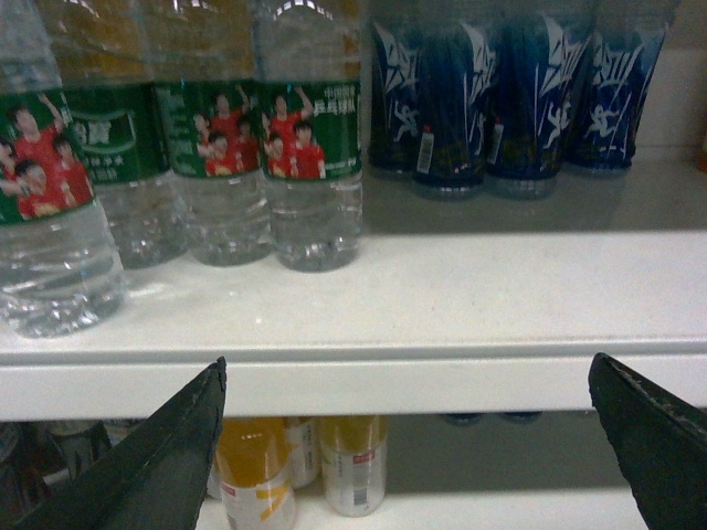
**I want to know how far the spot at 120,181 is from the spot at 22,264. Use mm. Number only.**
77

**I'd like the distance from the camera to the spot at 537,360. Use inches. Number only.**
8.9

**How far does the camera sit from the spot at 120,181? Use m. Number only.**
0.266

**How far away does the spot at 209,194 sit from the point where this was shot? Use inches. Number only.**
10.7

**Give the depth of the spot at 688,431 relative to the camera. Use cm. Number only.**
7.3

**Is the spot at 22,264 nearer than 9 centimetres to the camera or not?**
No

